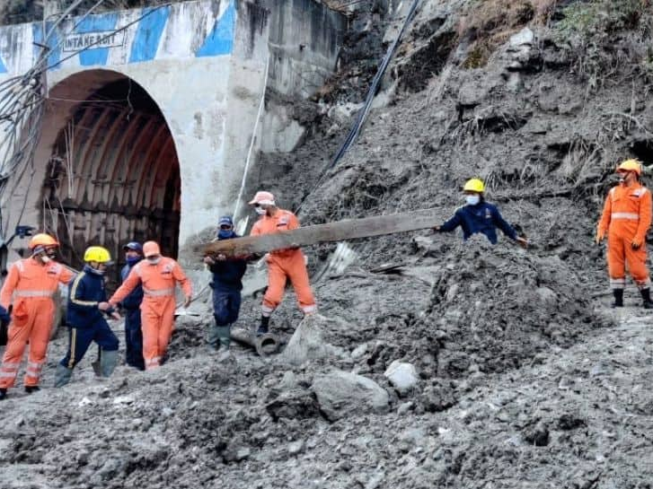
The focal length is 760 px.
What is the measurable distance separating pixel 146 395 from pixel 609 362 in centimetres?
307

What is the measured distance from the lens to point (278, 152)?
457 inches

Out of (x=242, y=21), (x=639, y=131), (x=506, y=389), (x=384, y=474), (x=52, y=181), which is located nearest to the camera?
(x=384, y=474)

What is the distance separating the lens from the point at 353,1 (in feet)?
44.3

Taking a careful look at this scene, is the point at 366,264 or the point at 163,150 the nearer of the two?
the point at 366,264

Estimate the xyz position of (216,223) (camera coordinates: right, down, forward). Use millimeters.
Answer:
(-1592, -298, 11027)

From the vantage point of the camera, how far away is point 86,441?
15.2 feet

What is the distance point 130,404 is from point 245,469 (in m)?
1.38

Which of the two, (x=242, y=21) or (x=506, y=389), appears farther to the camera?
(x=242, y=21)

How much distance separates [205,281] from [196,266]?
0.34 meters

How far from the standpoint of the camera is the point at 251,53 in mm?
11067

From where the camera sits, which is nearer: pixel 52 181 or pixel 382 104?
pixel 382 104

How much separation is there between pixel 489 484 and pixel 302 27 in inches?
387

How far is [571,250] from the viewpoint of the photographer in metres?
7.93

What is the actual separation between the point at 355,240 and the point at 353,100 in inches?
136

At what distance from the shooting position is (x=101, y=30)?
1208 centimetres

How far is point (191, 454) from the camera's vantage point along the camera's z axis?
435cm

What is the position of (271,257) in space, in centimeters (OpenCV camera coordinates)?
(-49, 11, 688)

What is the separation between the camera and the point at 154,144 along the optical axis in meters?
14.6

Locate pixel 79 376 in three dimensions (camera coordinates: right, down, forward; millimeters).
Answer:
(-2365, 1265, 7361)

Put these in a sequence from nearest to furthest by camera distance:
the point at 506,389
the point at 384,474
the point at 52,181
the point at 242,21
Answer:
the point at 384,474, the point at 506,389, the point at 242,21, the point at 52,181

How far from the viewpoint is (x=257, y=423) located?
15.0 ft

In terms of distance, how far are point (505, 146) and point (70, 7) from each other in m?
6.73
